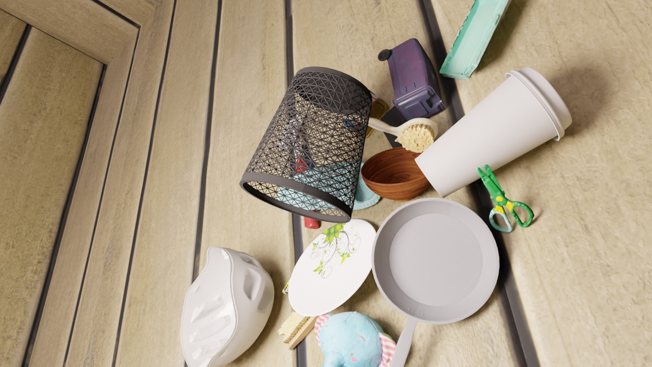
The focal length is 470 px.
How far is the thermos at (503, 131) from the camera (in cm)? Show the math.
Opposite edges: (439, 194), (553, 87)
True span parallel to the image plane ≈ 25.1 cm
Span in the image = √((553 − 439)² + (194 − 87)²) = 156 px
Distance = focal length × true span / span in the image = 470 × 25.1 / 156 = 75.6 cm
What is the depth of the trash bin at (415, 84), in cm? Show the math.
Opposite edges: (400, 43), (426, 118)
True span parallel to the image plane ≈ 16.2 cm
Span in the image = √((426 − 400)² + (118 − 43)²) = 79 px
Distance = focal length × true span / span in the image = 470 × 16.2 / 79 = 96.4 cm
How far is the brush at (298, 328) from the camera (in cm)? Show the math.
Opposite edges: (317, 316), (288, 348)
True span parallel to the image plane ≈ 9.1 cm
Span in the image = √((317 − 288)² + (348 − 316)²) = 43 px
Distance = focal length × true span / span in the image = 470 × 9.1 / 43 = 99.5 cm
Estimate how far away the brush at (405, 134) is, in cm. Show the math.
Opposite edges: (368, 126), (437, 126)
True span parallel to the image plane ≈ 14.3 cm
Span in the image = 437 − 368 = 69 px
Distance = focal length × true span / span in the image = 470 × 14.3 / 69 = 97.4 cm
